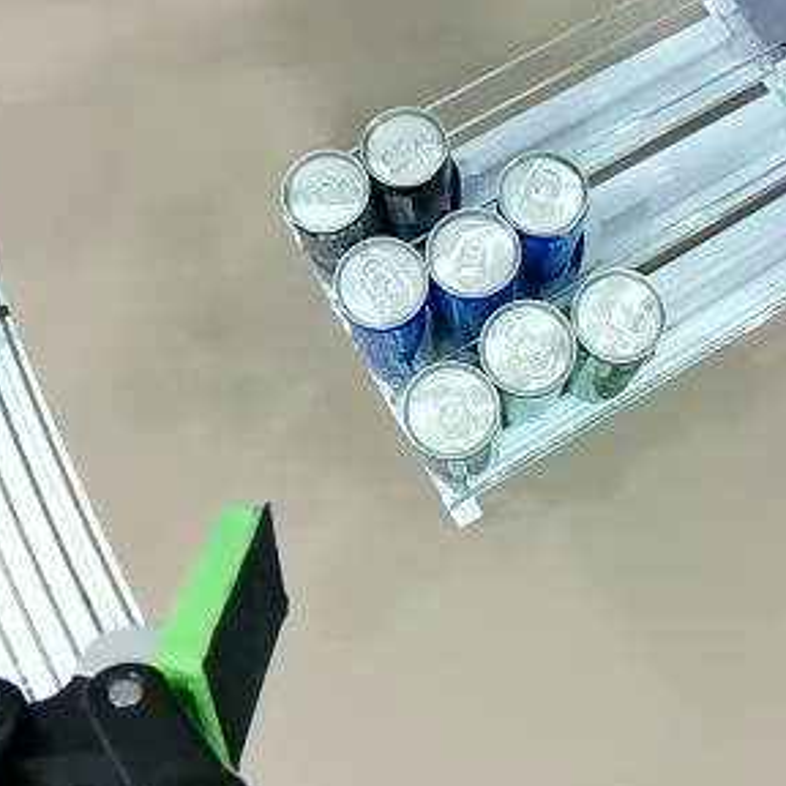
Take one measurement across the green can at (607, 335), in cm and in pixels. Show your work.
True size ≈ 4.5 cm
Endpoints: (576, 334), (660, 337)
Size in the image = √((660 - 576)² + (337 - 334)²) = 84 px
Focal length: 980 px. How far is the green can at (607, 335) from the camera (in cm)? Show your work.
Distance = focal length · true size / size in the image = 980 · 4.5 / 84 = 52.5 cm
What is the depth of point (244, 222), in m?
0.685
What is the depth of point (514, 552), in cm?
62.0
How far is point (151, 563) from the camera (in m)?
0.609
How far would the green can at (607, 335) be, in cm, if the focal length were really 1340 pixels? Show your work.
Distance = focal length · true size / size in the image = 1340 · 4.5 / 84 = 71.8 cm
